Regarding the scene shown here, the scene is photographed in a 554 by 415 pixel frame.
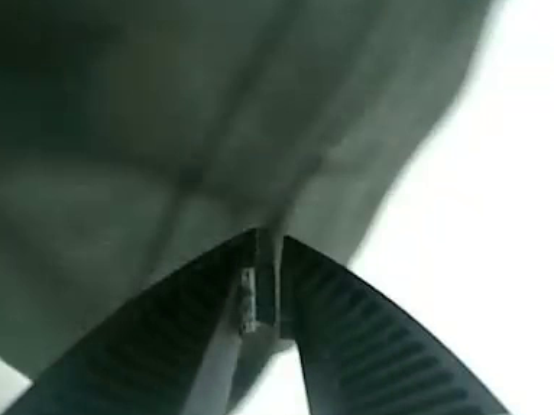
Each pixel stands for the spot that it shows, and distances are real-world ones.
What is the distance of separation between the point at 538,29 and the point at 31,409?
102 mm

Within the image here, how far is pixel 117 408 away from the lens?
89mm

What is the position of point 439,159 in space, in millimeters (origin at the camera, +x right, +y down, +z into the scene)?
(34, -10, 136)

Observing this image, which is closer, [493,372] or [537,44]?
[537,44]

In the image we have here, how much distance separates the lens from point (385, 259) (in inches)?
6.17

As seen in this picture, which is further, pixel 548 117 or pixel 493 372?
pixel 493 372

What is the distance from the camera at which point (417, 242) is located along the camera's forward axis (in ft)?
0.499

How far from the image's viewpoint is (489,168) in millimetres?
136

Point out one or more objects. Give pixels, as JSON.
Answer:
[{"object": "dark shirt", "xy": [123, 29]}]

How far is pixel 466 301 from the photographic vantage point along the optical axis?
163mm

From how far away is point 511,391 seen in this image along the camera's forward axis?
182 millimetres

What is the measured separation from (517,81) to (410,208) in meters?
0.038

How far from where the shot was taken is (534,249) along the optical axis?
14.9 centimetres

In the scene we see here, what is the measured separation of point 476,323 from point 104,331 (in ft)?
0.330

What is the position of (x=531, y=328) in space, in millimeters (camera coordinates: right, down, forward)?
(65, 31, 166)

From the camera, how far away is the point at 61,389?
3.62 inches
